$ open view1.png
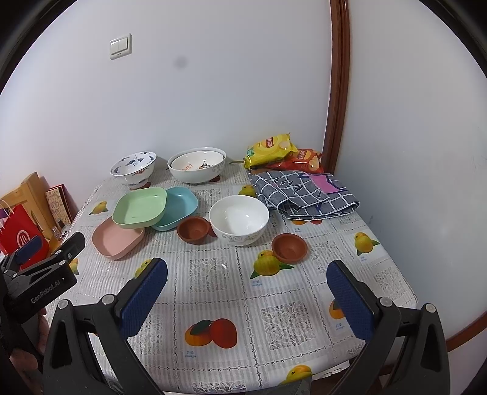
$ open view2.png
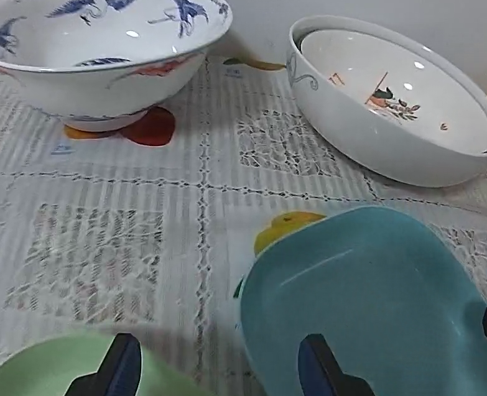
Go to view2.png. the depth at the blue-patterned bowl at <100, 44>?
Approximately 0.296 m.
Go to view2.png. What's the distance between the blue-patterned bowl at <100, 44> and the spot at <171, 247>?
Approximately 0.203 m.
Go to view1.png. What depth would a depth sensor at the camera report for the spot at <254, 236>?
Approximately 0.351 m.
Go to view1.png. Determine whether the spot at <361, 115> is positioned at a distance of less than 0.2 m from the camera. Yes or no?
No.
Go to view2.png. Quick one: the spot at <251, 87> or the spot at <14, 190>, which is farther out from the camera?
The spot at <251, 87>.
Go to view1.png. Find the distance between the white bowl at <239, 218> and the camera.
Approximately 0.433 m.
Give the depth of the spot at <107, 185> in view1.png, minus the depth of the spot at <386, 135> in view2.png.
0.364 m.
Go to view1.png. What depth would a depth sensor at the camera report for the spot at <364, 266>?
Approximately 0.335 m.
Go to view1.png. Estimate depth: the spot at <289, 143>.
Approximately 0.574 m.
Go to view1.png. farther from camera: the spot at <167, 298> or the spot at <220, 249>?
The spot at <220, 249>.
